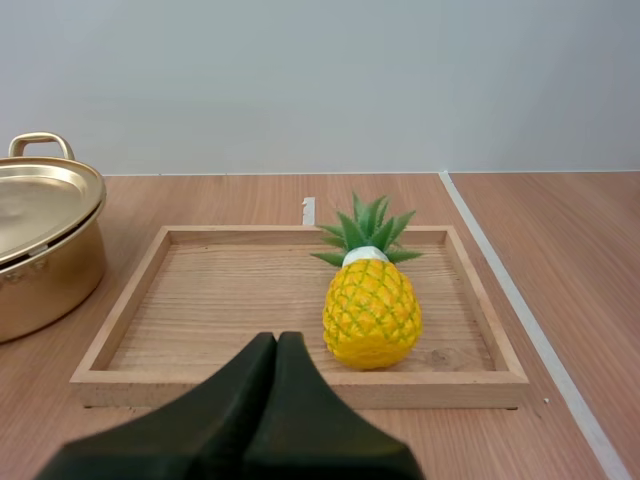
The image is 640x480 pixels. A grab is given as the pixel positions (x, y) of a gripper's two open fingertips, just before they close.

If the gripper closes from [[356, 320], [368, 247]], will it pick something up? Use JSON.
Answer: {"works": false, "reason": "too_narrow"}

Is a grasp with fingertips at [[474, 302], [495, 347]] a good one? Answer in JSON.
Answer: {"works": false, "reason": "too_narrow"}

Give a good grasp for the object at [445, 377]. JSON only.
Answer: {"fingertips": [[308, 282], [416, 277]]}

